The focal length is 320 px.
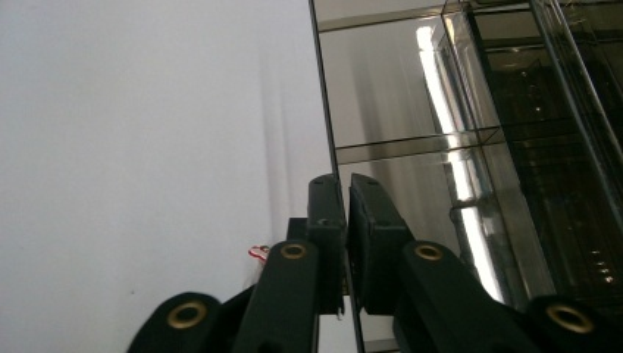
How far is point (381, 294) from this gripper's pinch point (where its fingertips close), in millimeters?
43

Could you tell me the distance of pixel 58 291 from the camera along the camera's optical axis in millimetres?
189

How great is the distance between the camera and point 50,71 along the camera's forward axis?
239 mm

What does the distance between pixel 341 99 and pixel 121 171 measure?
0.157 metres

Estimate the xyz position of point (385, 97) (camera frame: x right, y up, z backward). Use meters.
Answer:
(0.052, 0.055, -0.224)

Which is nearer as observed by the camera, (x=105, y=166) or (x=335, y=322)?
(x=335, y=322)

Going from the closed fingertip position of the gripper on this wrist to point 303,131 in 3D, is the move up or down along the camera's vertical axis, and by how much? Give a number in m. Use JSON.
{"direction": "up", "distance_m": 0.037}

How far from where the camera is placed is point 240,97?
22.7 centimetres

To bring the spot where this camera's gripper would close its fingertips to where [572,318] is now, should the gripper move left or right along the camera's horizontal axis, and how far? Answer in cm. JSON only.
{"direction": "right", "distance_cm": 3.5}

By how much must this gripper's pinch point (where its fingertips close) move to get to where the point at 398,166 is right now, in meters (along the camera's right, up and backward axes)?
(0.048, 0.013, -0.094)

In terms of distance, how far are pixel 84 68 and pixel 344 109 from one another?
0.198 metres

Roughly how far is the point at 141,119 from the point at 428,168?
0.651ft

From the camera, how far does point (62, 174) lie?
0.698 feet

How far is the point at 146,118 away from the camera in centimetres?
22.4

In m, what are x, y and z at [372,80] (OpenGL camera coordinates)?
(0.044, 0.069, -0.229)

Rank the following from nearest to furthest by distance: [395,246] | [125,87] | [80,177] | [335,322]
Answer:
[395,246] → [335,322] → [80,177] → [125,87]

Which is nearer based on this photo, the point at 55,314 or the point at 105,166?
the point at 55,314

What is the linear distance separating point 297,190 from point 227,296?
75mm

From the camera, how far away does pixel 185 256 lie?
0.193m

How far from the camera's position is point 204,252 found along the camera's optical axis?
0.636 ft

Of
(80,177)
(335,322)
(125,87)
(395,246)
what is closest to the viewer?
(395,246)

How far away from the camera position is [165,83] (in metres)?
0.233

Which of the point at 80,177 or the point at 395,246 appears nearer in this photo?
the point at 395,246

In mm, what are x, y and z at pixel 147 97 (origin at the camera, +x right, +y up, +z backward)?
(-118, 57, -229)

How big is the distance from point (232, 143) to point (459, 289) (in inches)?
7.19

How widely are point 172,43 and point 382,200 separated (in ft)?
0.750

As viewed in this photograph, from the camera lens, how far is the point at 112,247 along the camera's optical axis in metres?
0.196
